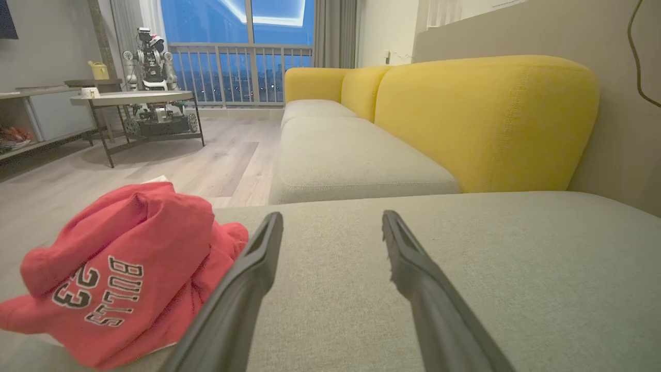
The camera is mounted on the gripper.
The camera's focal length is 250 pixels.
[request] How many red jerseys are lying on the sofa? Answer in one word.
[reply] One
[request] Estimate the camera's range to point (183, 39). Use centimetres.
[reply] 299.3 cm
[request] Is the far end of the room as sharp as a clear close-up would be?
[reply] No, the far end of the room looks a bit soft and lacks fine detail.
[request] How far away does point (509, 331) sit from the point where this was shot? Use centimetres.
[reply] 23.7 cm
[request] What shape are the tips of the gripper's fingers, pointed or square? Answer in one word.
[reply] Pointed
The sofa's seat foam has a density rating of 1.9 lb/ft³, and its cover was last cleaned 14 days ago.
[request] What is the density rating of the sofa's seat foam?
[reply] 1.9 lb/ft³
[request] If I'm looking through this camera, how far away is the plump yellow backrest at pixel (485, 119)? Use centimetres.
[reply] 66.0 cm
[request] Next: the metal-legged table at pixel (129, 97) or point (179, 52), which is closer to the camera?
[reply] The metal-legged table at pixel (129, 97)
